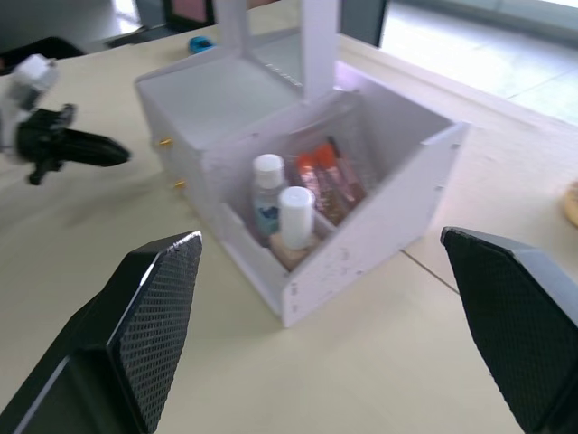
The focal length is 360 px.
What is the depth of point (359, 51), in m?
0.747
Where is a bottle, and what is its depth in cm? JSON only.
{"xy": [267, 166], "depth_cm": 30.9}
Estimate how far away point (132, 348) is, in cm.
6.1
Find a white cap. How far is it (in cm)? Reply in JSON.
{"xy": [295, 199], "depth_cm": 27.2}
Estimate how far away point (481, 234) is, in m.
0.091
